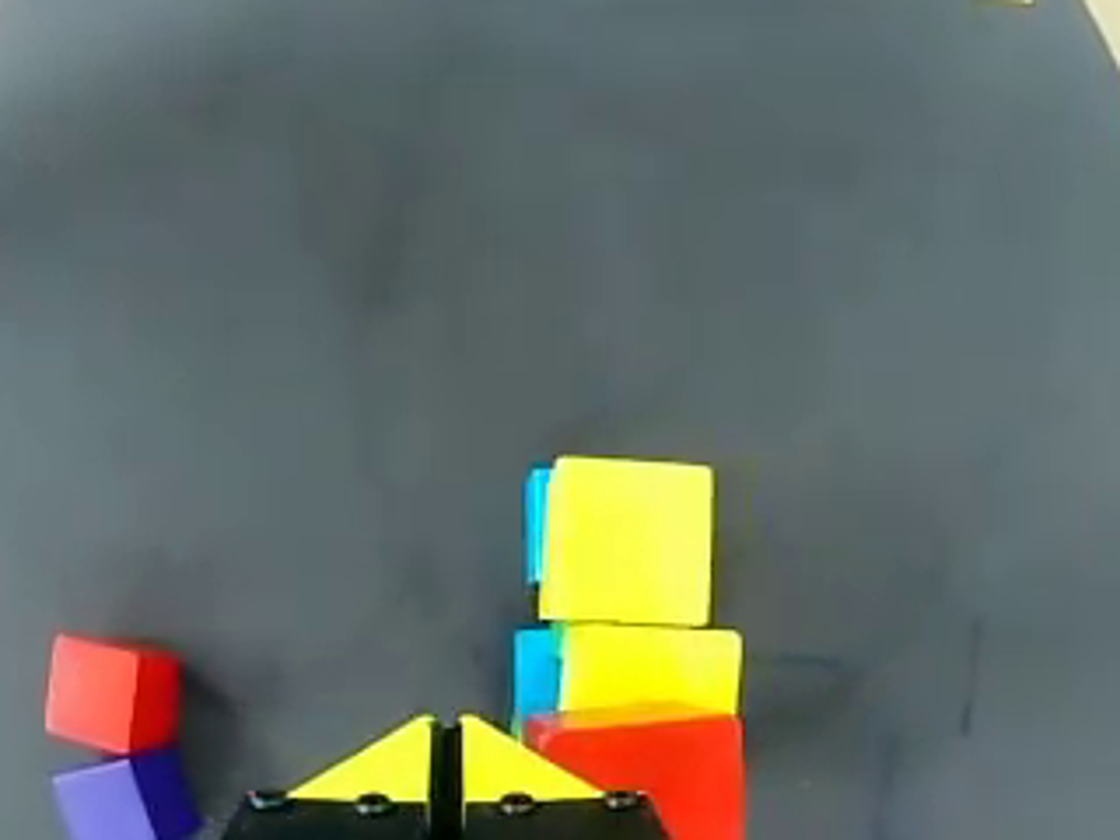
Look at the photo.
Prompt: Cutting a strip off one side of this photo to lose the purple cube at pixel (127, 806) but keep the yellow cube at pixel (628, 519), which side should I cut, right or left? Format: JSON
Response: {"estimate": "left"}

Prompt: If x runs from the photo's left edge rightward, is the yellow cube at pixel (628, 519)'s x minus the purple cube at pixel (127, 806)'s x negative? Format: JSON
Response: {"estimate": "no"}

